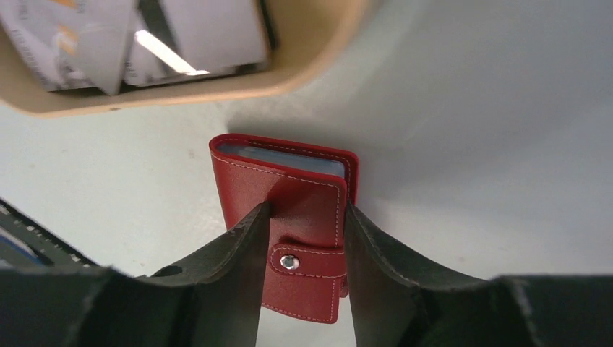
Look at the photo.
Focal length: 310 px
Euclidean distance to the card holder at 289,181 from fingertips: 0.7 inches
